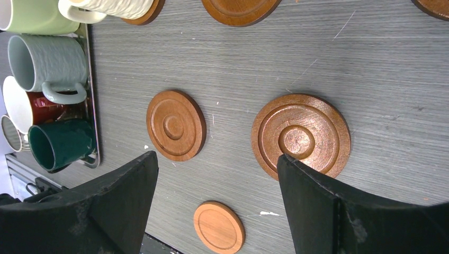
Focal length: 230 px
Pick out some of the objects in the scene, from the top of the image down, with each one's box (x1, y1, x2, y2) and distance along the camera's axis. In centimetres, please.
- metal tray: [68, 23, 101, 168]; 40.2 cm
- light blue mug: [8, 35, 88, 104]; 38.1 cm
- red mug: [3, 76, 67, 134]; 42.0 cm
- round wooden coaster: [146, 90, 206, 161]; 34.7 cm
- round wooden coaster: [252, 94, 351, 180]; 25.0 cm
- dark green mug: [29, 119, 95, 172]; 40.3 cm
- round wooden coaster: [194, 202, 245, 254]; 35.4 cm

